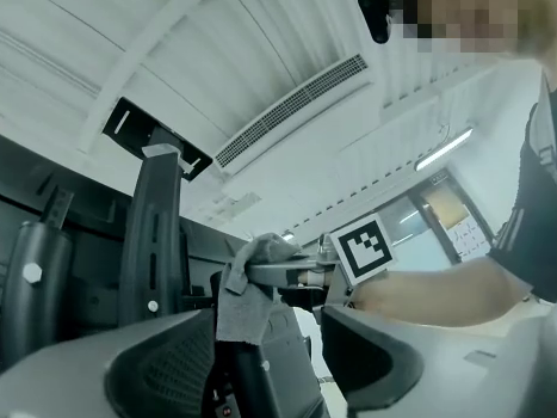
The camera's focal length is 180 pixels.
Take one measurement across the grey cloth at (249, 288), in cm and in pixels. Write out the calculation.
True size ≈ 7.7 cm
Edges: (220, 276), (272, 298)
Size in the image = √((272 − 220)² + (298 − 276)²) = 56 px
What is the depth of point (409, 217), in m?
3.000
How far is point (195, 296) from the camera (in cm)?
22.6
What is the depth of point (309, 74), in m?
1.213
